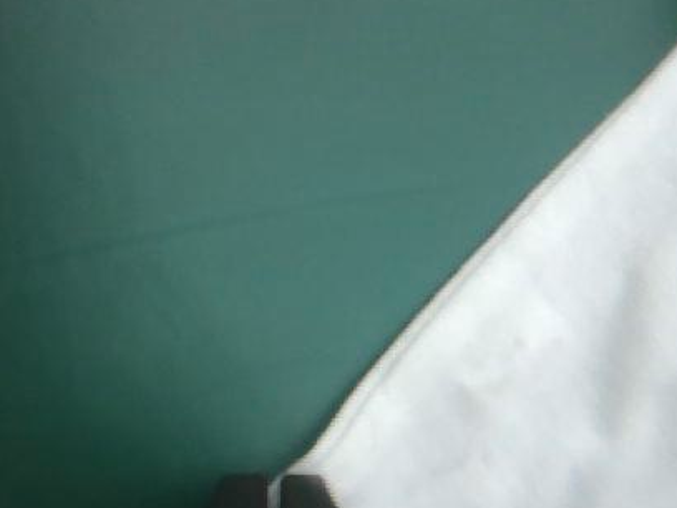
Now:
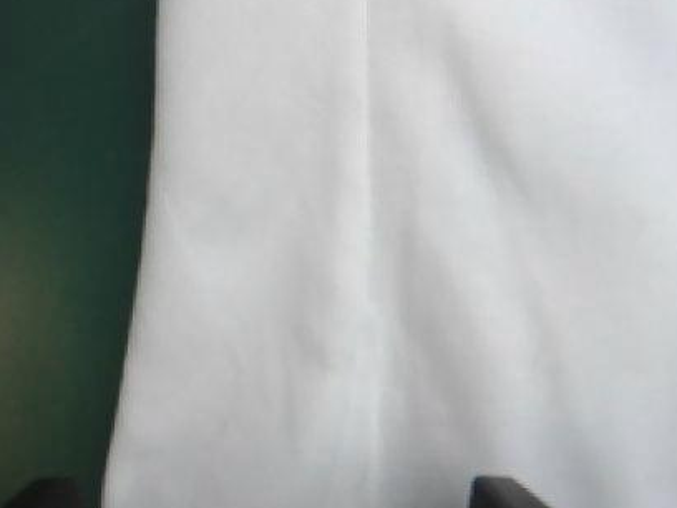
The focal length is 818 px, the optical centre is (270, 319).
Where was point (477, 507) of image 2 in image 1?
on the gripper
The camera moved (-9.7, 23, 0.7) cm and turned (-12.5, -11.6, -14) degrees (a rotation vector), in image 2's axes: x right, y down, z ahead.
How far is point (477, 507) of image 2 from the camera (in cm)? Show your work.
Same point in image 1: it moves with the camera, so can't triangulate
Depth ~ 11.3 cm
